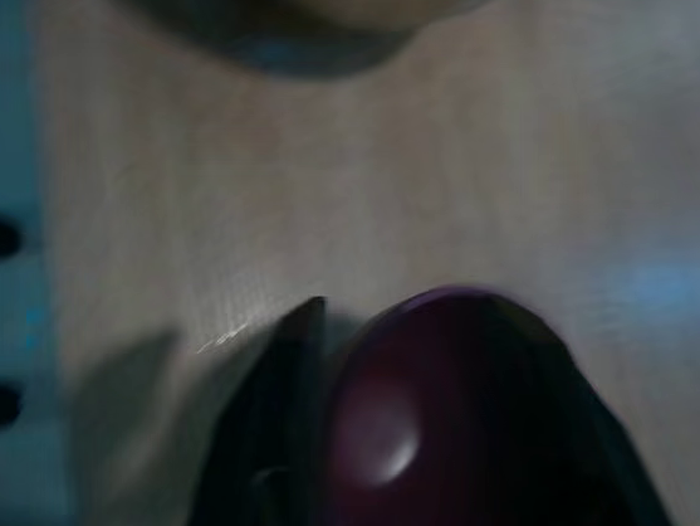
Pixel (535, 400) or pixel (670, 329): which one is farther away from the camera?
Pixel (670, 329).
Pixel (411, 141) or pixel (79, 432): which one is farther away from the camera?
Pixel (411, 141).
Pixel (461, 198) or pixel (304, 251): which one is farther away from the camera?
Pixel (461, 198).
